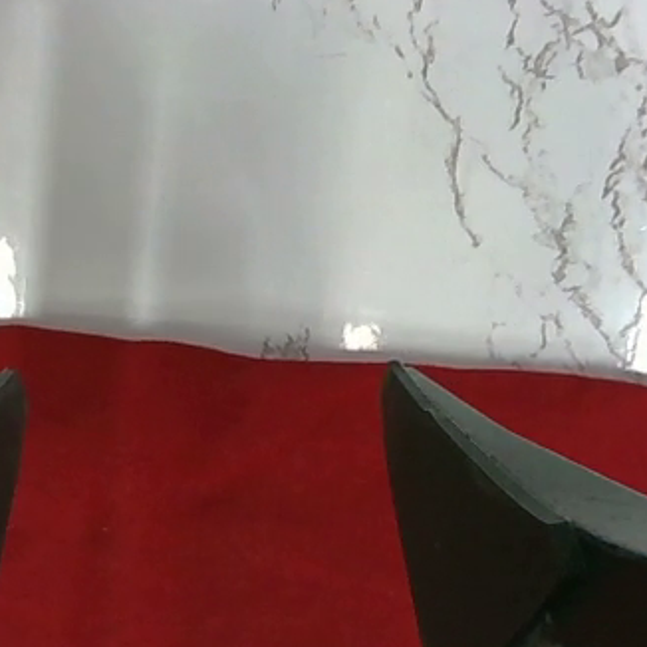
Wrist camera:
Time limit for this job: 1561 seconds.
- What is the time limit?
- The time limit is 1561 seconds.
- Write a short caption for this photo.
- A gripper hovers over a red cloth lying on a glossy white marble-look surface.
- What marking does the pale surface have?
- It has irregular grey-brown veins, like marble.
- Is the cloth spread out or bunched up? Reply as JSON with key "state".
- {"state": "spread out"}
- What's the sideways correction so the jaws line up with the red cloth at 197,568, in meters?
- 0.001 m to the left, roughly.
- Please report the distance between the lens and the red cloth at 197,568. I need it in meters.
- It's roughly 0.195 m from the lens.
